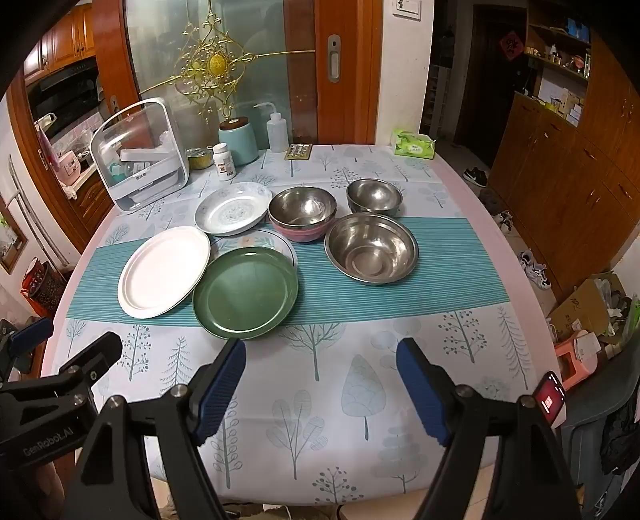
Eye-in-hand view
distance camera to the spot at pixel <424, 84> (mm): 545
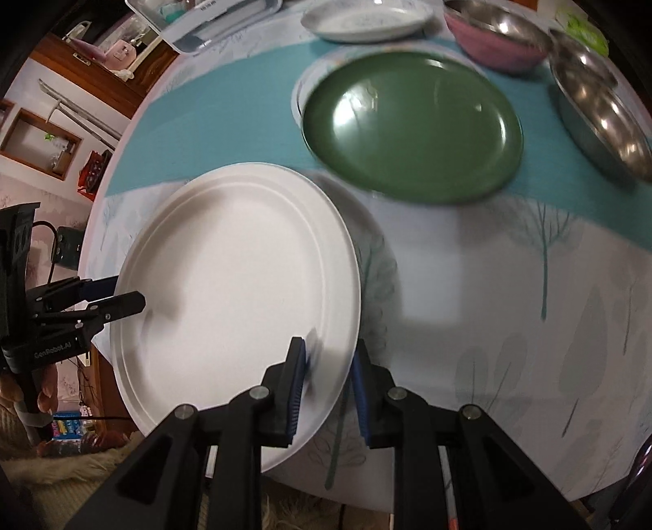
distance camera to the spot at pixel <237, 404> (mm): 70
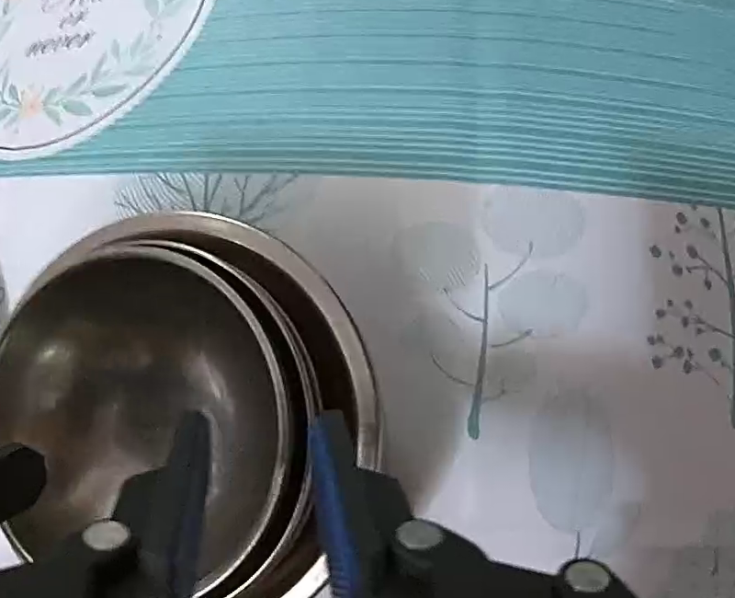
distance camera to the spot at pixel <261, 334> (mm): 150
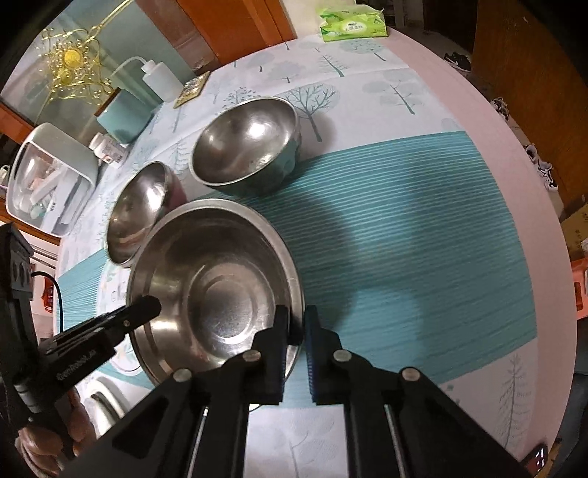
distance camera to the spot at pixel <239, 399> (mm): 57
